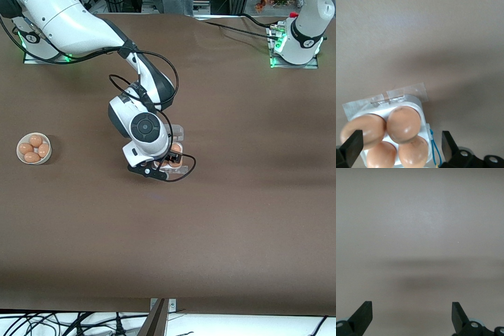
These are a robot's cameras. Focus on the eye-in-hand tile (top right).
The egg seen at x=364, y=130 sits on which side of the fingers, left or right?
Left
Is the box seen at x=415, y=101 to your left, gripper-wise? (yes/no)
No
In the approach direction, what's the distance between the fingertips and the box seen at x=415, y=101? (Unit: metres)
0.025 m
